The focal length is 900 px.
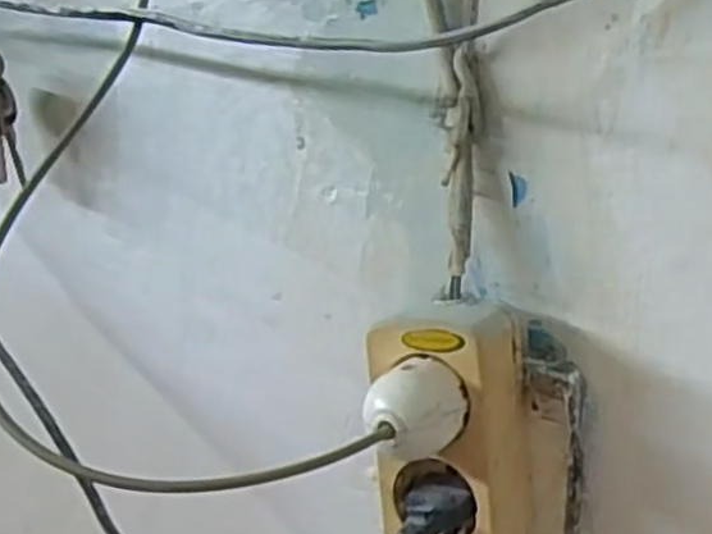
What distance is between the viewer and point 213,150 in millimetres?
480

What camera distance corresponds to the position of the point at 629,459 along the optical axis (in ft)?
1.27

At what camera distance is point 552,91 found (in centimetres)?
37.1

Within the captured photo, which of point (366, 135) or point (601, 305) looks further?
point (366, 135)

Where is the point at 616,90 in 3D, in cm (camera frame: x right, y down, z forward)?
(10.6, -7.2, 35.8)

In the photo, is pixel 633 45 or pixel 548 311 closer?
pixel 633 45

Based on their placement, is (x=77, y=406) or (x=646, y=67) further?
(x=77, y=406)

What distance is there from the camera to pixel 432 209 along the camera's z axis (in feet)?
1.35

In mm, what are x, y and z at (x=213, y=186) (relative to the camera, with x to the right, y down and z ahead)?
(-75, -44, 486)

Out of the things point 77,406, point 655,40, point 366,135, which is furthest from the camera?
point 77,406

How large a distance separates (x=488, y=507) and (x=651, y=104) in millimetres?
175

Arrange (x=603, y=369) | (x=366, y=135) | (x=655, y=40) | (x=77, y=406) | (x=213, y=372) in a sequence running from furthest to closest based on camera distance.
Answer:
(x=77, y=406)
(x=213, y=372)
(x=366, y=135)
(x=603, y=369)
(x=655, y=40)

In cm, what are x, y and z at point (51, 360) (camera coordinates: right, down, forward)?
(-19.3, 5.9, 59.3)

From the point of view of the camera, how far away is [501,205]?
0.40 m

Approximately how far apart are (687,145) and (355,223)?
16.4 centimetres

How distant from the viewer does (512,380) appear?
375 millimetres

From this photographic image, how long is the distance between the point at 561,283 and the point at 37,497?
1.491ft

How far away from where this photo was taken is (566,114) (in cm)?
37.0

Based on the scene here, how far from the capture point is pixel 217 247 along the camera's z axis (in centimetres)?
49.4

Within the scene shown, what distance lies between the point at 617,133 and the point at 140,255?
297mm

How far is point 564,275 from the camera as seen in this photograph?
0.39 meters

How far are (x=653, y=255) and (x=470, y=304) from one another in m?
0.08

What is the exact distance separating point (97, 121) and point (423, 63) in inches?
8.45
